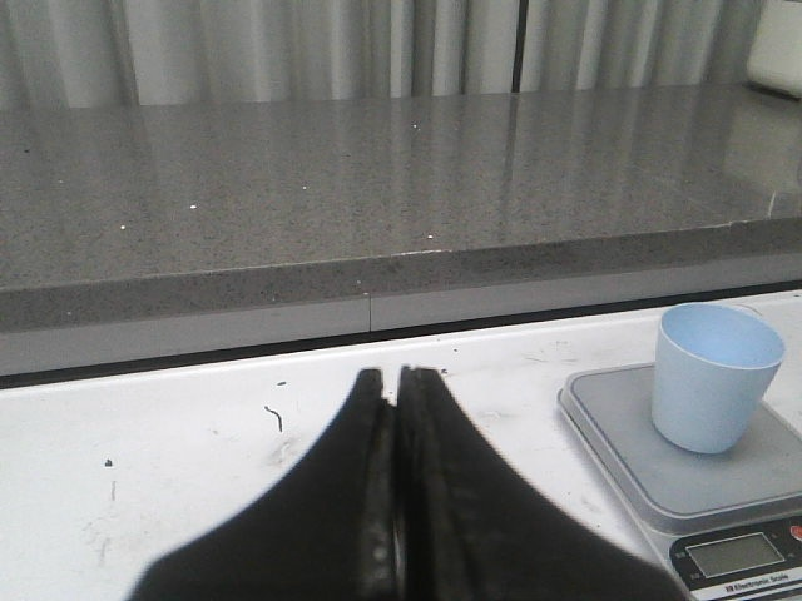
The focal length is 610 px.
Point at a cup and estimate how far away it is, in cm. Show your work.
Position in the image: (722, 349)
Edges: (699, 452), (728, 307)
Span in pixels = √((728 - 699)² + (452 - 307)²) = 148 px
Physical span ≈ 10.1 cm
Distance from the camera = focal length × physical span / span in pixels = 610 × 10.1 / 148 = 41.6 cm
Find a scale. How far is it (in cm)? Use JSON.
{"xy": [719, 516], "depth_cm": 38.3}
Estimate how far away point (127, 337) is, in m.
0.547
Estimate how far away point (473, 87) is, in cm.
119.1
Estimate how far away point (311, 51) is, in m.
1.105
